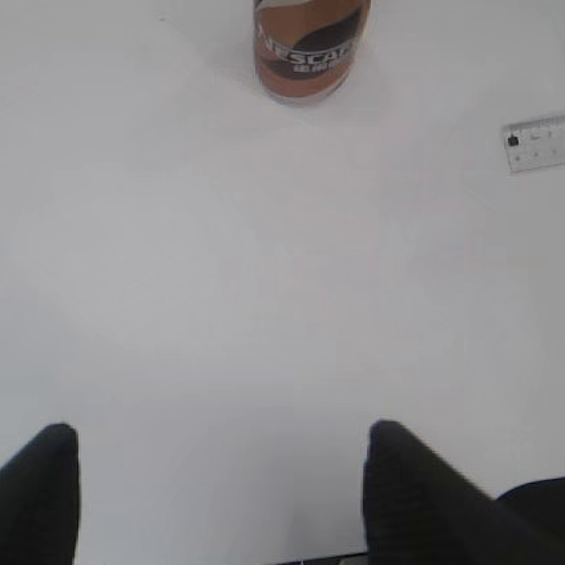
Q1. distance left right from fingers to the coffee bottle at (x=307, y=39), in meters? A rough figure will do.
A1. right by 0.04 meters

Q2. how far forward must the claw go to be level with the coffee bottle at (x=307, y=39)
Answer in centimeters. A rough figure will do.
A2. 24 centimeters

